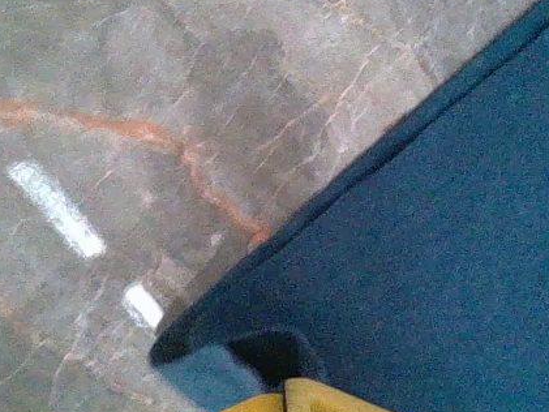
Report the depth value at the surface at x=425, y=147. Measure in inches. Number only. 6.3
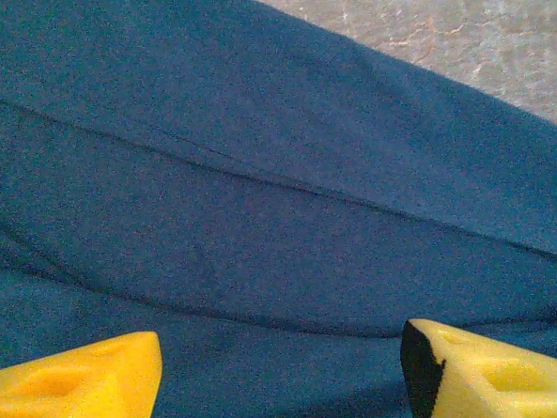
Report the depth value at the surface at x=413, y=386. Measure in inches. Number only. 3.4
